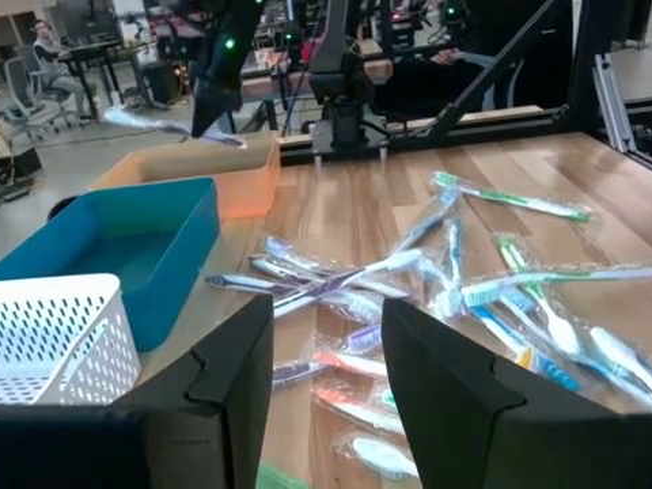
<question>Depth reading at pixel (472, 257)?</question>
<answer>45.0cm</answer>
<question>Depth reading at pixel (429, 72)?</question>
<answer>183.9cm</answer>
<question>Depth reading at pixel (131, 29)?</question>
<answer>458.7cm</answer>
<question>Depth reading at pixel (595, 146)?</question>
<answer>66.8cm</answer>
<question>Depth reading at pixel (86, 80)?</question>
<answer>473.5cm</answer>
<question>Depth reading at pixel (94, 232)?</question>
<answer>56.9cm</answer>
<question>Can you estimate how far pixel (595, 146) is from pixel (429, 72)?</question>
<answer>129.9cm</answer>
